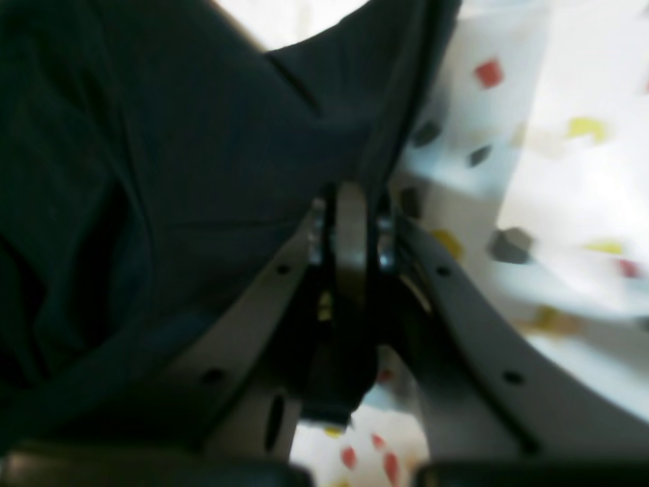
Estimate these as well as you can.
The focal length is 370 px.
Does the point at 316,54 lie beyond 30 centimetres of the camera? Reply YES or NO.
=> NO
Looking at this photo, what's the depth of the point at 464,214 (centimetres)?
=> Maybe 12.7 centimetres.
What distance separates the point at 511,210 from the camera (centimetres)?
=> 11.9 centimetres, roughly.
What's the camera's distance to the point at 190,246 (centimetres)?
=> The depth is 18.1 centimetres.
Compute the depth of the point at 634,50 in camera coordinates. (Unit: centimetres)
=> Around 9.4 centimetres.
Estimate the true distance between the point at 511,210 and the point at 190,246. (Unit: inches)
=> About 5.5 inches apart.
